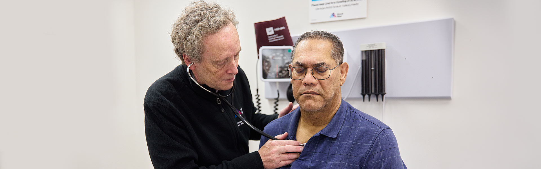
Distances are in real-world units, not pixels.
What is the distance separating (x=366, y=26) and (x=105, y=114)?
1639mm

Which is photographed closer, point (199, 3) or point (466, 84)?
point (199, 3)

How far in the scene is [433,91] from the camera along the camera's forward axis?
5.29ft

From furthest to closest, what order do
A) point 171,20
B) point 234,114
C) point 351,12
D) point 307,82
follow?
point 171,20
point 351,12
point 234,114
point 307,82

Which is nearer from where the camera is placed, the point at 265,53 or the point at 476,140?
the point at 476,140

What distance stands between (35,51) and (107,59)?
0.47 meters

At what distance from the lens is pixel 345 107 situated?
4.07 ft

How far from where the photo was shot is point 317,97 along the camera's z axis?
3.81ft

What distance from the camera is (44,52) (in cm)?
164

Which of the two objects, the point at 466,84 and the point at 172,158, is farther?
the point at 466,84

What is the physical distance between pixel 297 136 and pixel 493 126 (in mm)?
957

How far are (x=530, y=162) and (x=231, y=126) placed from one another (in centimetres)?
135

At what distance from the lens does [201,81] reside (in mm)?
1331

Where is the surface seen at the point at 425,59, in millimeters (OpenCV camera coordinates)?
(773, -125, 1624)

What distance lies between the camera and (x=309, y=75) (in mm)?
1153

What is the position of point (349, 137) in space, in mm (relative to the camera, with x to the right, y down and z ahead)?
(277, 187, 1140)

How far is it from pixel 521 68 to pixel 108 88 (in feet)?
7.34

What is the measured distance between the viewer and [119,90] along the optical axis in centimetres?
218

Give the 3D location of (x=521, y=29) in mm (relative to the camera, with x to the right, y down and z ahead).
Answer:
(1132, -249, 1468)

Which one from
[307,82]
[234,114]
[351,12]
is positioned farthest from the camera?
[351,12]

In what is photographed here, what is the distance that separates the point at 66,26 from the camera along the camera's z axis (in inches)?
69.7

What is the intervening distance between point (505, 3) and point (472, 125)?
1.91 ft

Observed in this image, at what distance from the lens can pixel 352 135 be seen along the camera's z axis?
1.14 meters
